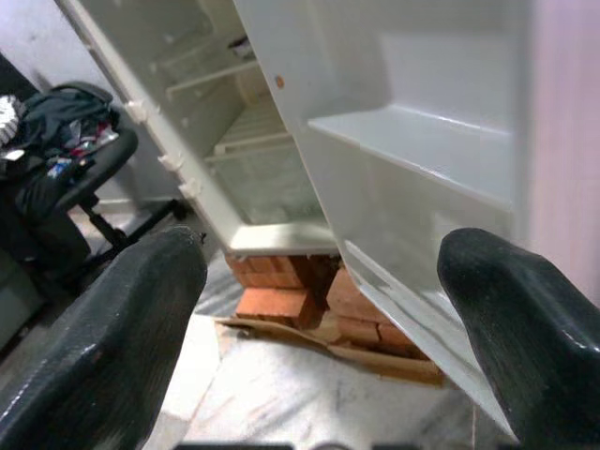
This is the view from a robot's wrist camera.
Prompt: Give the 3D distance separating the spot at 340,337 and the spot at 389,77. Report lengths in cm. Leave out the unit.
Response: 65.5

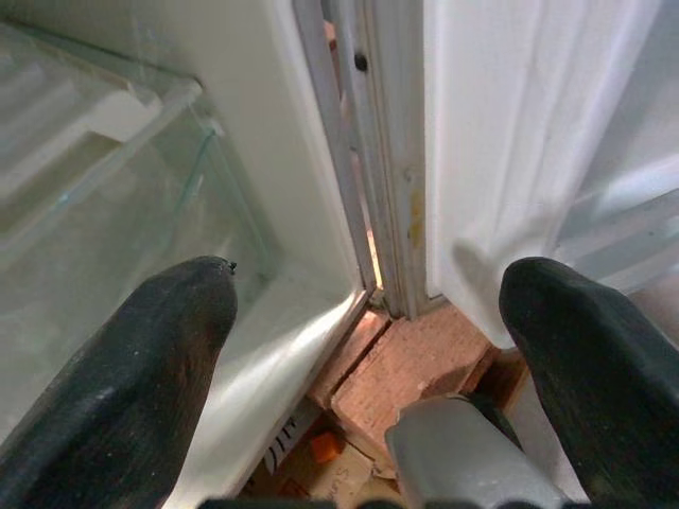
Prompt: Give the 3D distance separating the spot at 649,350 and the spot at 135,91. Report lengths in cm. Leave out the unit.
Response: 25.4

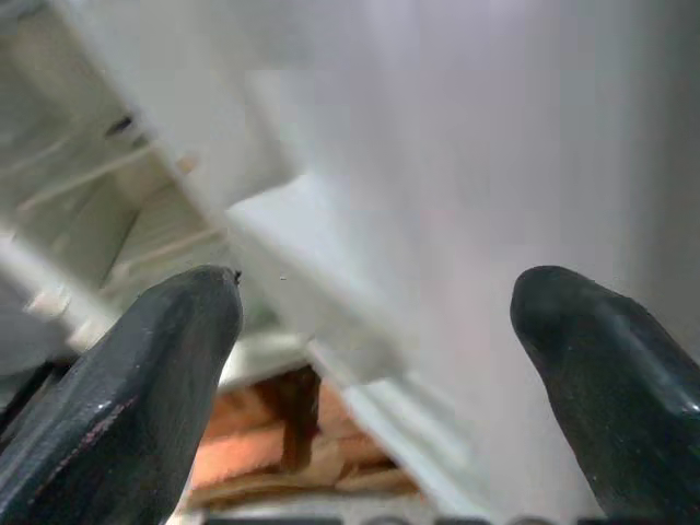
Prompt: Give the 3D distance separating the spot at 151,446 and the spot at 561,376. Report lengths in cm. Leave out the unit.
Response: 7.1

